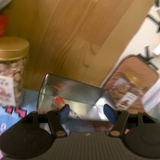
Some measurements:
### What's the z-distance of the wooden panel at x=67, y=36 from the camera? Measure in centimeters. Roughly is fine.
approx. 24 cm

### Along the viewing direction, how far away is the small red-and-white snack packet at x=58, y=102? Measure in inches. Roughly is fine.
approx. 10 in

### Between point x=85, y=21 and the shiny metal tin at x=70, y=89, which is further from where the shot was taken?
the shiny metal tin at x=70, y=89

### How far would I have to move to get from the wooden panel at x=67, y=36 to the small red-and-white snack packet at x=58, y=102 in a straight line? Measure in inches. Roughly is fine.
approx. 7 in

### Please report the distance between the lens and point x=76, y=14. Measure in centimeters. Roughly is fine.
approx. 20 cm

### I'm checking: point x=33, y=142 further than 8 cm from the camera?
no

